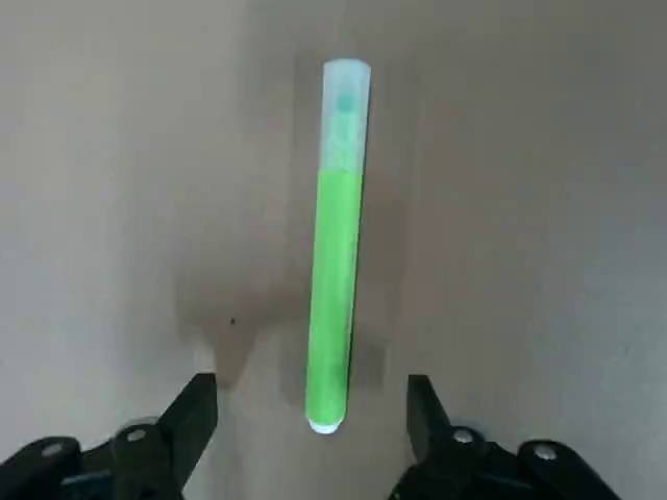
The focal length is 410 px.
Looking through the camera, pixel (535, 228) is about 146 mm away.
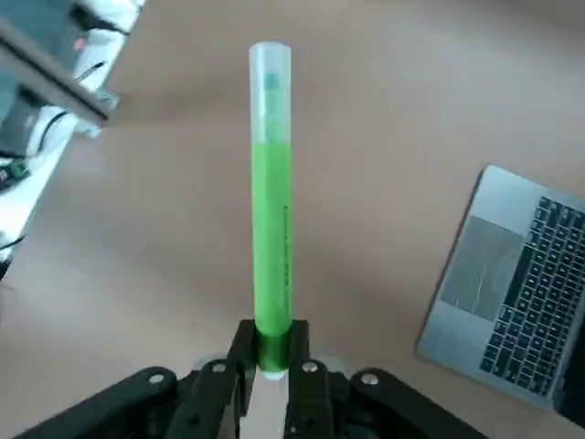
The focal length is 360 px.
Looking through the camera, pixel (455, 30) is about 565 mm away.
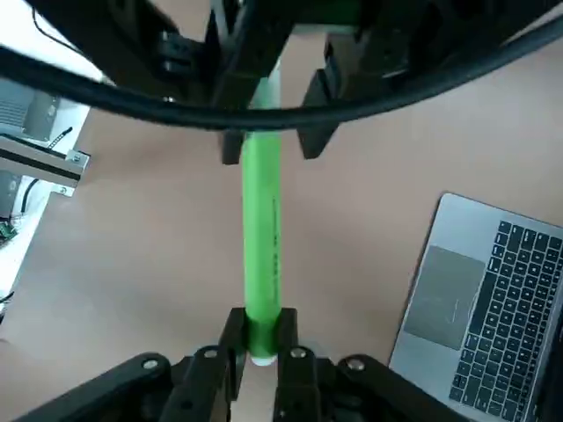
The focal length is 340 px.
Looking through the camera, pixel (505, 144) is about 526 mm away.
